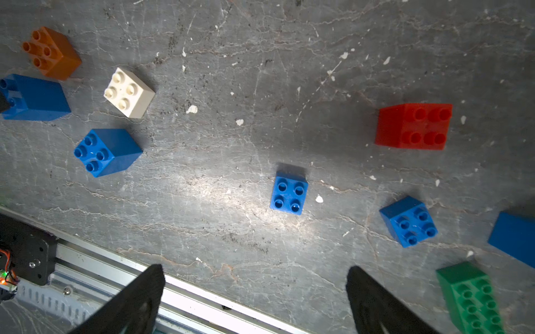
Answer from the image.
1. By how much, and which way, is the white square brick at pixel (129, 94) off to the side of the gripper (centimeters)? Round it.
left: 12 cm
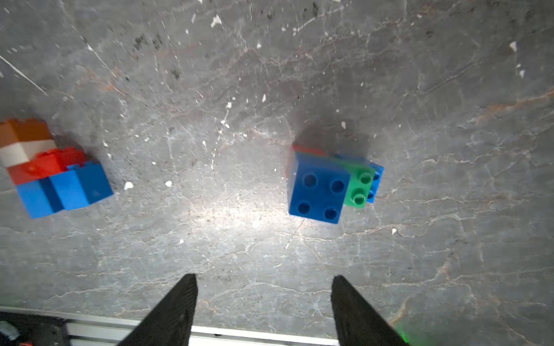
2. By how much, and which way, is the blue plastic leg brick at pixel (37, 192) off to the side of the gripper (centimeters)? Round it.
left: 25 cm
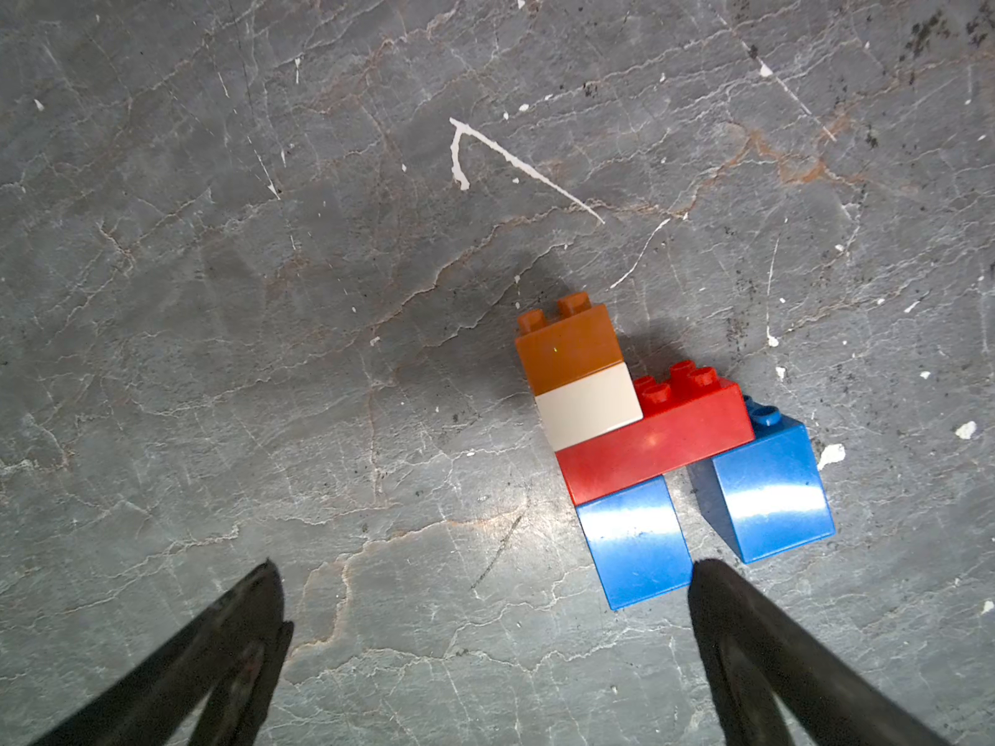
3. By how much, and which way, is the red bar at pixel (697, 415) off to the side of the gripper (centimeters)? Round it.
right: 7 cm
